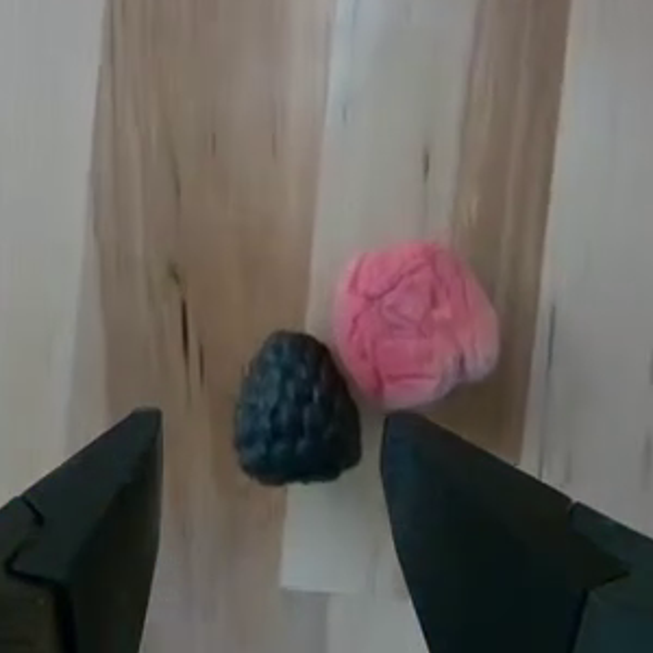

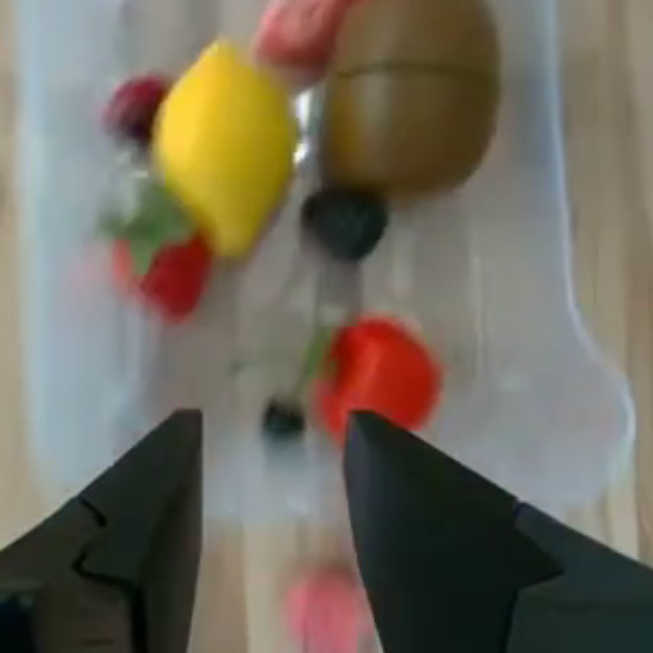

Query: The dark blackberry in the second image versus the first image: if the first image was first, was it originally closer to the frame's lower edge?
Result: Yes
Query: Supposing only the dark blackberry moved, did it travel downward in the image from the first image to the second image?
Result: No
